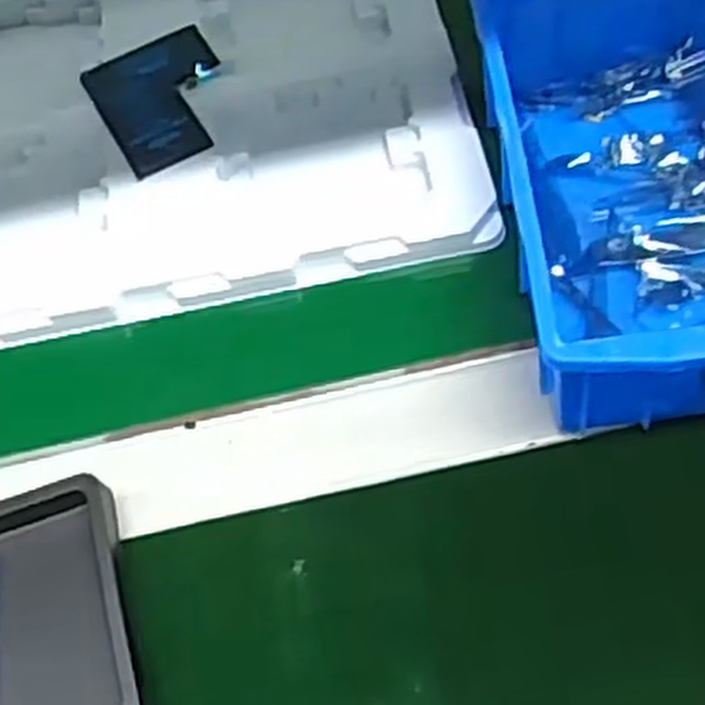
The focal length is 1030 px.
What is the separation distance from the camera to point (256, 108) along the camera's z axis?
0.481m

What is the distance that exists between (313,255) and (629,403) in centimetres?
14.6

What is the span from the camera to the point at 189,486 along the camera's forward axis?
385 mm

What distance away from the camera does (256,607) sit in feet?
1.180

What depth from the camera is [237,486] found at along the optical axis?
383 millimetres

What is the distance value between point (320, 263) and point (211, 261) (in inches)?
1.76

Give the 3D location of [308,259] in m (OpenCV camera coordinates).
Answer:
(-0.018, -0.039, 0.429)

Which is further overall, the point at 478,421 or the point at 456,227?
the point at 456,227

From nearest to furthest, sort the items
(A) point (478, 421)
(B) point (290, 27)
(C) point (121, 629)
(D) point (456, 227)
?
(C) point (121, 629), (A) point (478, 421), (D) point (456, 227), (B) point (290, 27)

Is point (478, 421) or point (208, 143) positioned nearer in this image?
point (478, 421)

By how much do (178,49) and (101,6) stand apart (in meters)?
0.065

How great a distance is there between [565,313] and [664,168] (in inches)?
3.20

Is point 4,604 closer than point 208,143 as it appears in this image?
Yes

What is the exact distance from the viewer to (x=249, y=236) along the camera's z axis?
43.7 centimetres

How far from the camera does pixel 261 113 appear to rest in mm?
482

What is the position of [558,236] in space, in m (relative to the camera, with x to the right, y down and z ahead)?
(0.086, -0.049, 0.425)

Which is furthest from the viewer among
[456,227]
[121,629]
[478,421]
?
[456,227]

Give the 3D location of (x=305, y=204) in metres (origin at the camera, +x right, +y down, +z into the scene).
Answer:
(-0.020, -0.064, 0.449)

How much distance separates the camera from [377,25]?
19.90 inches

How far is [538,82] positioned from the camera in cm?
47.1

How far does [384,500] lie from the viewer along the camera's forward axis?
371 millimetres

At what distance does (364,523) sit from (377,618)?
0.113ft

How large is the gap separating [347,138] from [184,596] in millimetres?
220
